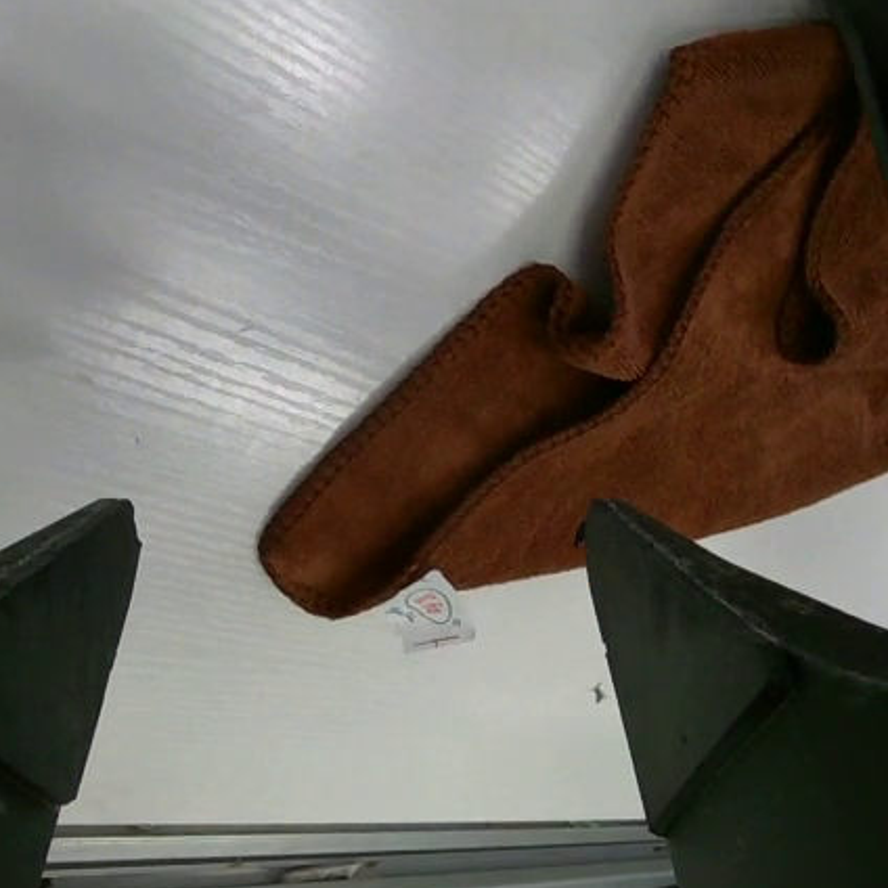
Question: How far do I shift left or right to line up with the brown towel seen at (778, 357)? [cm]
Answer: 13.1 cm to the right

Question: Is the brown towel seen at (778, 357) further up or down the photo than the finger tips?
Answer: up

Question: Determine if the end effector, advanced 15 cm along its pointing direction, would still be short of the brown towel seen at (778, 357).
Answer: no

